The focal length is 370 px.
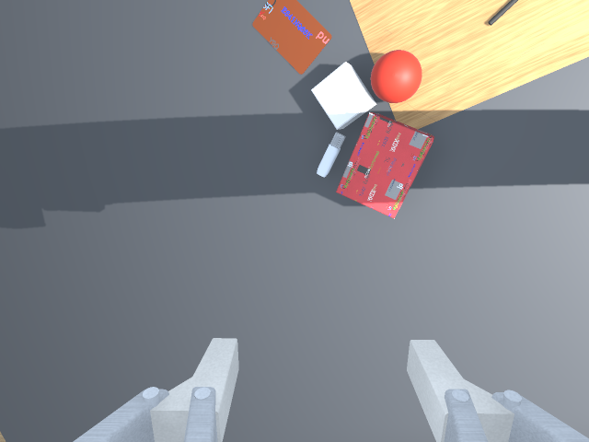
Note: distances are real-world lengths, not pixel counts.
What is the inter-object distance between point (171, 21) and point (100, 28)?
0.12 metres

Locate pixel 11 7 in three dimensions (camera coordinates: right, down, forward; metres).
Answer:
(-0.426, -0.321, 0.550)

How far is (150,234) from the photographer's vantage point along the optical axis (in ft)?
1.88

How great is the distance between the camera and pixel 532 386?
0.43m

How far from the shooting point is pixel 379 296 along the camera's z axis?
0.47 m

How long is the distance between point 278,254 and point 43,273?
487 mm

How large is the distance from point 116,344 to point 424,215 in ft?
1.92

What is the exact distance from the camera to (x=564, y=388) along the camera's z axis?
16.62 inches

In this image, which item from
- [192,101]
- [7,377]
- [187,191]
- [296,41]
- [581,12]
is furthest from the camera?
[7,377]

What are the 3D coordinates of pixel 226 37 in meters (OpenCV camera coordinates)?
(-0.083, -0.226, 0.449)

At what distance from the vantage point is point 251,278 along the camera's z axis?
20.85 inches

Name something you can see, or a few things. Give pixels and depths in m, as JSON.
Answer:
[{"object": "ball", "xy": [396, 76], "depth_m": 0.351}, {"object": "plug", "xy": [330, 155], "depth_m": 0.429}, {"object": "block", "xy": [343, 96], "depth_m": 0.388}, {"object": "card", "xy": [292, 32], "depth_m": 0.421}, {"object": "box", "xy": [384, 164], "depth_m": 0.365}]

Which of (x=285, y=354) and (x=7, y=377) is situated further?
(x=7, y=377)

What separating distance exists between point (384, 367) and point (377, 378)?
0.78 inches

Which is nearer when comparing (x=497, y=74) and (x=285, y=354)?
(x=497, y=74)

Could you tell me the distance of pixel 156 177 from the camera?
0.54 m

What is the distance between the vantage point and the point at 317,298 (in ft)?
1.65

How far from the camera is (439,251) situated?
1.411ft
